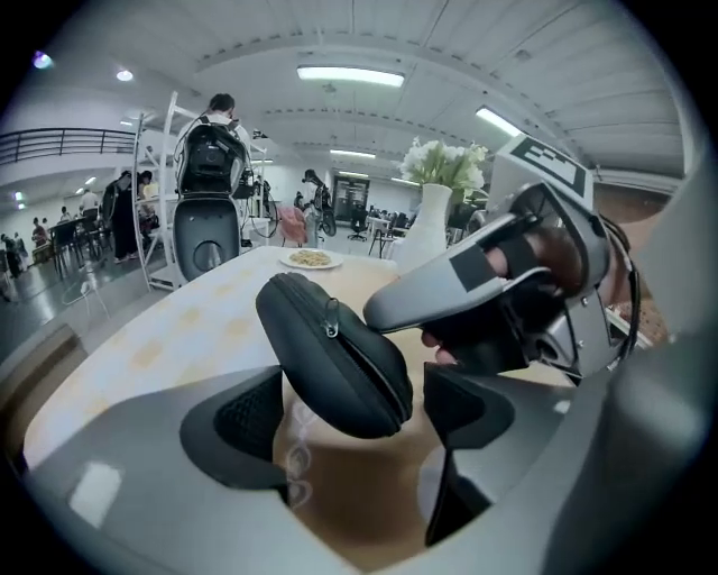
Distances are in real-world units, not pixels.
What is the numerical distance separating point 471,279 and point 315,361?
0.09 metres

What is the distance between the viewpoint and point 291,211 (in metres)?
2.99

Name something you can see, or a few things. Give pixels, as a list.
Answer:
- zipped glasses case (337, 354)

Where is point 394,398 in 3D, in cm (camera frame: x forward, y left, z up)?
(7.2, -1.9, -5.5)

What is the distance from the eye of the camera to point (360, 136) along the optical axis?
3.22 m

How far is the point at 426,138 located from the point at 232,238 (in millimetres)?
4161

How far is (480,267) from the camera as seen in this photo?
0.225ft

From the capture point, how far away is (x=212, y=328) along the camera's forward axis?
15.0 cm

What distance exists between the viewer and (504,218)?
6.8 cm

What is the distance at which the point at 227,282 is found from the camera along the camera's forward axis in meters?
0.24

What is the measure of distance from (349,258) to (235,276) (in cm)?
27.9

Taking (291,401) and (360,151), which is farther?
(360,151)

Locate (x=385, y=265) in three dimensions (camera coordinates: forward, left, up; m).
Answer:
(0.441, -0.079, 0.050)

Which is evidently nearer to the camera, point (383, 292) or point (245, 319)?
point (383, 292)

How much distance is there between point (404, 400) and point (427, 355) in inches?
4.40

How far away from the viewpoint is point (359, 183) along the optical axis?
4434 millimetres

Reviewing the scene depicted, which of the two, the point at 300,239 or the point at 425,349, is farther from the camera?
the point at 300,239

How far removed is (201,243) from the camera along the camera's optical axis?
0.67 m
